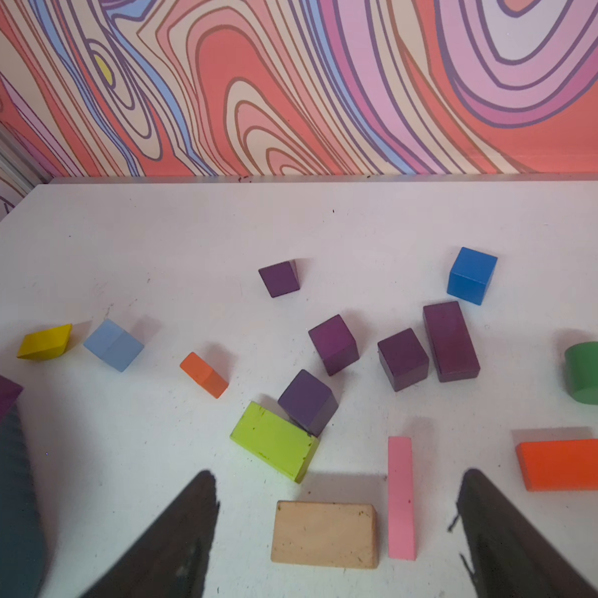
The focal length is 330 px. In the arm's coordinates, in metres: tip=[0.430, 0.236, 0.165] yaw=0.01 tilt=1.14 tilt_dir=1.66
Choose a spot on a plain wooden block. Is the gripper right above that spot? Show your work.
Plain wooden block: at (324, 533)
Where the gripper would land: (373, 537)
Gap right in the image ≈ -0.029 m
Gap up in the image ≈ 0.002 m
Image right, in the arm's axes = (cos(yaw), sin(yaw)) = (cos(0.01), sin(0.01)) = (1.000, 0.010)
Image up, in the arm's axes = (-sin(yaw), cos(yaw)) = (-0.010, 1.000)
Move = gap right · image right + gap up · image up = -0.029 · (1.000, 0.010) + 0.002 · (-0.010, 1.000) = (-0.029, 0.002) m
Goal = tip + move = (0.430, 0.236) + (-0.029, 0.002) = (0.401, 0.238) m
Distance to move = √((-0.029)² + 0.002²) = 0.029 m
Lined up (within 0.02 m)? 0.029 ≥ 0.02, so no
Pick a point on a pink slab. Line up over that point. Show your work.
Pink slab: at (400, 497)
Where the gripper would land: (373, 537)
Gap right in the image ≈ 0.017 m
Gap up in the image ≈ 0.019 m
Image right, in the arm's axes = (cos(yaw), sin(yaw)) = (cos(0.01), sin(0.01)) = (1.000, 0.010)
Image up, in the arm's axes = (-sin(yaw), cos(yaw)) = (-0.010, 1.000)
Move = gap right · image right + gap up · image up = 0.017 · (1.000, 0.010) + 0.019 · (-0.010, 1.000) = (0.017, 0.019) m
Goal = tip + move = (0.430, 0.236) + (0.017, 0.019) = (0.447, 0.255) m
Distance to move = √(0.017² + 0.019²) = 0.025 m
Already lined up (within 0.02 m)? 0.025 ≥ 0.02, so no
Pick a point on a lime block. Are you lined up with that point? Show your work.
Lime block: at (273, 440)
Where the gripper would land: (373, 537)
Gap right in the image ≈ -0.071 m
Gap up in the image ≈ 0.058 m
Image right, in the arm's axes = (cos(yaw), sin(yaw)) = (cos(0.01), sin(0.01)) = (1.000, 0.010)
Image up, in the arm's axes = (-sin(yaw), cos(yaw)) = (-0.010, 1.000)
Move = gap right · image right + gap up · image up = -0.071 · (1.000, 0.010) + 0.058 · (-0.010, 1.000) = (-0.072, 0.057) m
Goal = tip + move = (0.430, 0.236) + (-0.072, 0.057) = (0.358, 0.293) m
Distance to move = √((-0.072)² + 0.057²) = 0.092 m
Lined up (within 0.02 m)? 0.092 ≥ 0.02, so no
